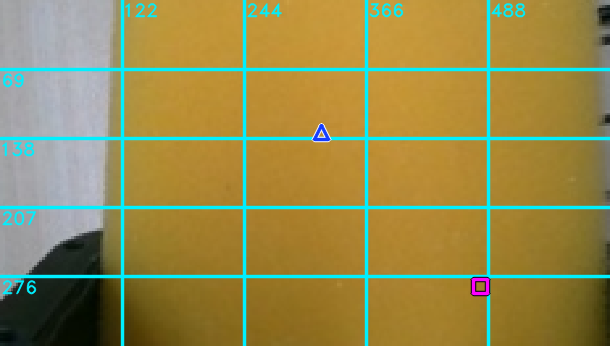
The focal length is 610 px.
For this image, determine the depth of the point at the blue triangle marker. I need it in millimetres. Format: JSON {"answer_mm": 70}
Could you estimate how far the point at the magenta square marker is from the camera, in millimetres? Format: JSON {"answer_mm": 69}
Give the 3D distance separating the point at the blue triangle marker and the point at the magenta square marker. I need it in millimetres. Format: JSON {"answer_mm": 25}
